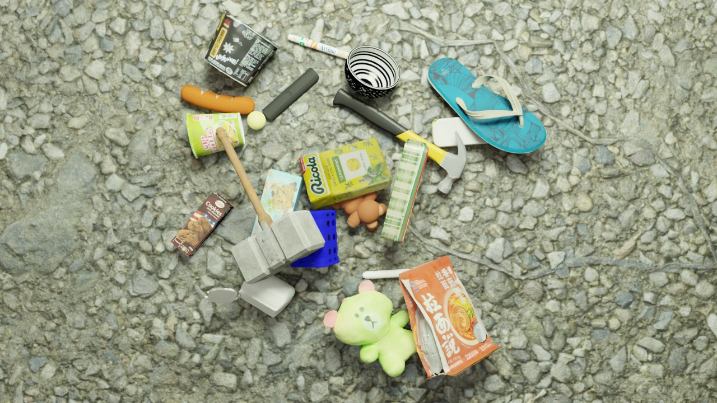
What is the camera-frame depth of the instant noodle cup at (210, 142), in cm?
110.3
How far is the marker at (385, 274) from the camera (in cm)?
112.3
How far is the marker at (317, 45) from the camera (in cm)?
113.9
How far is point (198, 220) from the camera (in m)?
1.11
